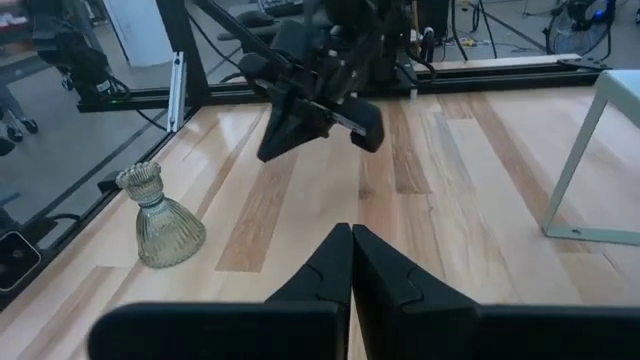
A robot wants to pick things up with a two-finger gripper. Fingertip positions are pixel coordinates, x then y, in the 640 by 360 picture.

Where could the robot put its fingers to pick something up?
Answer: [[116, 203], [184, 195]]

